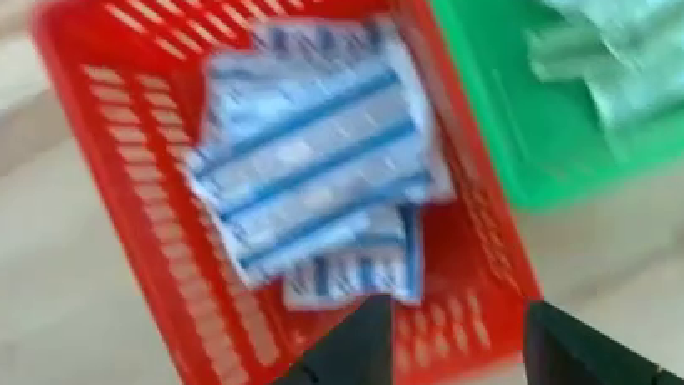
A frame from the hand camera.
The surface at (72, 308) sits 24.6 cm from the camera.
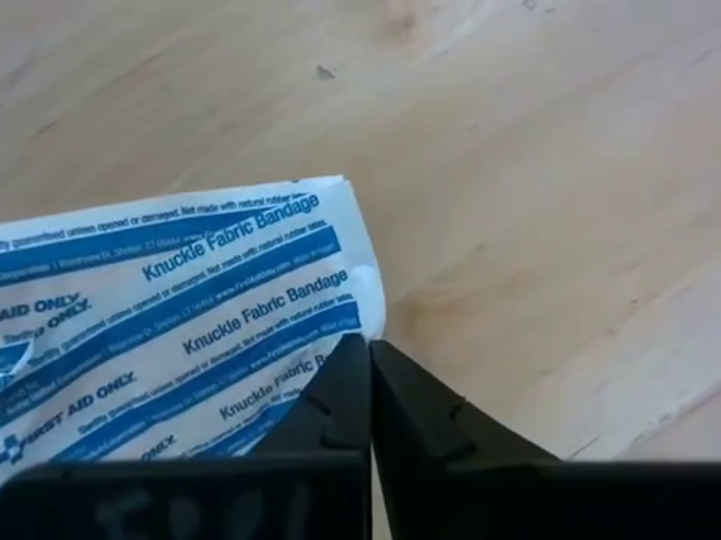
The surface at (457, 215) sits 11.3 cm from the camera.
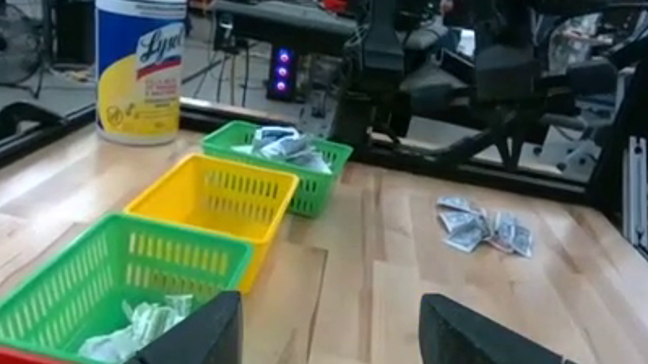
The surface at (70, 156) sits 63.3 cm from the camera.
